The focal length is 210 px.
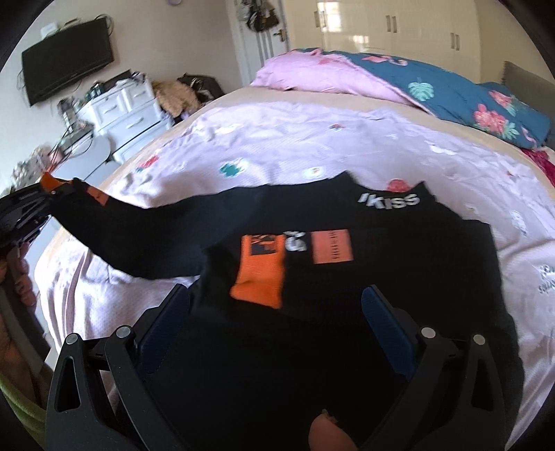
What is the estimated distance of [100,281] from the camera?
243mm

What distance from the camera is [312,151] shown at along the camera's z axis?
0.413 metres

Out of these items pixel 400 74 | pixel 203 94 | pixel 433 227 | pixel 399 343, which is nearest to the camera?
pixel 399 343

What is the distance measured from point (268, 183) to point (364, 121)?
15.29 inches

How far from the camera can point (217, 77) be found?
7.558 feet

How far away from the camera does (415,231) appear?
0.233 metres

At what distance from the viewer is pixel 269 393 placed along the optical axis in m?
0.135

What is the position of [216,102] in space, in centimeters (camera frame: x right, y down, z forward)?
(-31.8, -67.6, 97.3)

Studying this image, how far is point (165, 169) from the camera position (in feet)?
1.452

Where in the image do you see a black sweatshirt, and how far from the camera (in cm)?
(382, 264), 20.9 cm

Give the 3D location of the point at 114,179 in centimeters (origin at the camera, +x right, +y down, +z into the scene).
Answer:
(-50.4, -15.3, 51.4)

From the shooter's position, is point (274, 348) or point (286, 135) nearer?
point (274, 348)

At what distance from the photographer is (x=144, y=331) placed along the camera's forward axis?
6.6 cm

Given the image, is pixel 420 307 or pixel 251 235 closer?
pixel 420 307

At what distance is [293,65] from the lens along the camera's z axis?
0.903 meters

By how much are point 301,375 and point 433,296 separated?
0.153 m

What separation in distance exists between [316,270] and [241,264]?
3.25 inches

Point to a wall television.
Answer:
(66,59)

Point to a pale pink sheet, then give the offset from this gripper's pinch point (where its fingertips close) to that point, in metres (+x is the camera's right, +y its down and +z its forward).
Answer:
[295,139], offset (0.043, -0.238, 0.325)

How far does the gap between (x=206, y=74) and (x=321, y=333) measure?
9.770 feet
